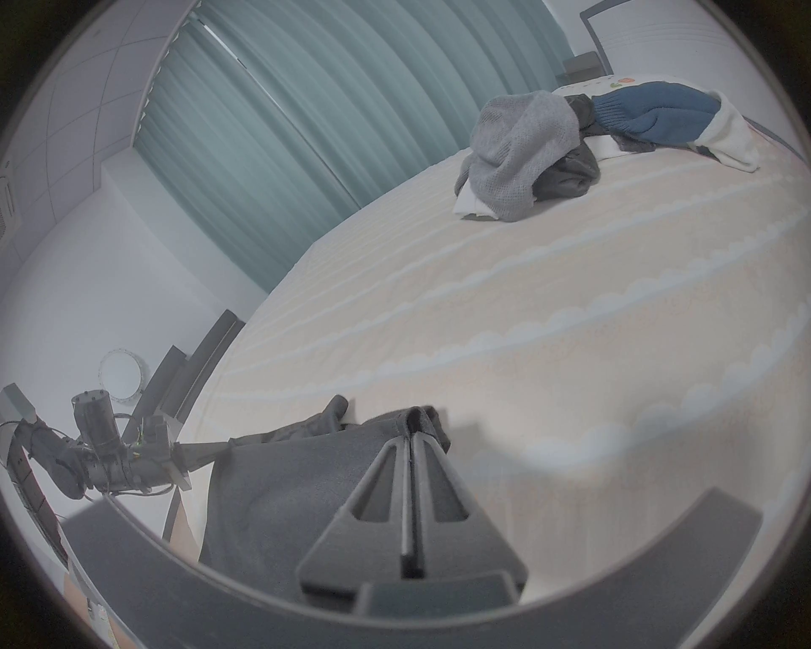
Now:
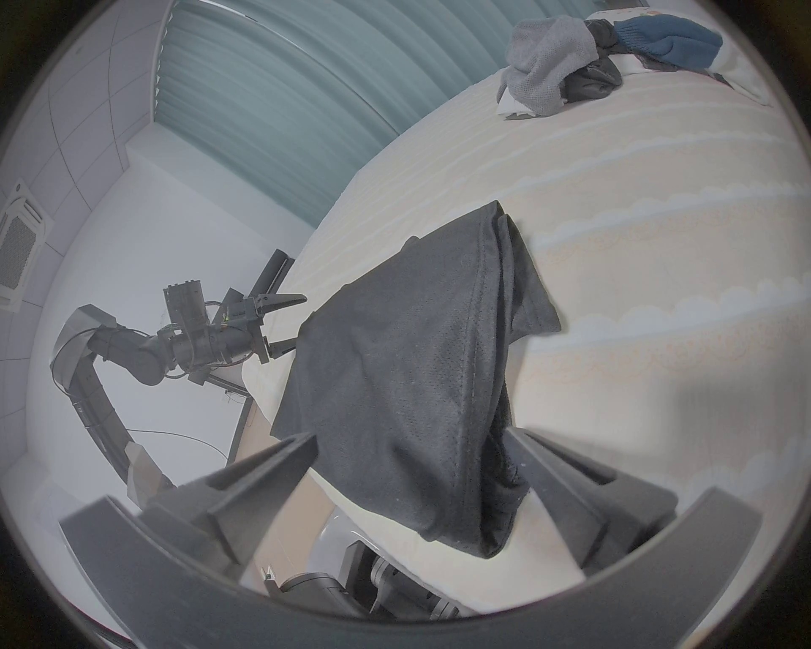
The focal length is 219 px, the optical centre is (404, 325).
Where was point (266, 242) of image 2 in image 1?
[216, 300]
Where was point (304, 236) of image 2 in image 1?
[253, 303]
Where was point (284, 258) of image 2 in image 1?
[233, 320]
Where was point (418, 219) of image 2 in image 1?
[353, 350]
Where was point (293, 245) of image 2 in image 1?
[244, 307]
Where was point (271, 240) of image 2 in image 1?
[221, 299]
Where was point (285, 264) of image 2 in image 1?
[233, 327]
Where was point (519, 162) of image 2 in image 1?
[478, 297]
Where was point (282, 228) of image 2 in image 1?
[234, 289]
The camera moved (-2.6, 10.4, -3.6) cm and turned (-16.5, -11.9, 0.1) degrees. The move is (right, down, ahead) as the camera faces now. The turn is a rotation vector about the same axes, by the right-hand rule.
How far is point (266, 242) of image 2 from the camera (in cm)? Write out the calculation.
Same point in image 1: (216, 300)
Lens distortion: too large to triangulate
Depth by eye ~ 207.9 cm
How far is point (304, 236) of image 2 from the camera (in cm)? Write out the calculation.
Same point in image 1: (253, 303)
Lens distortion: too large to triangulate
Depth by eye ~ 235.1 cm
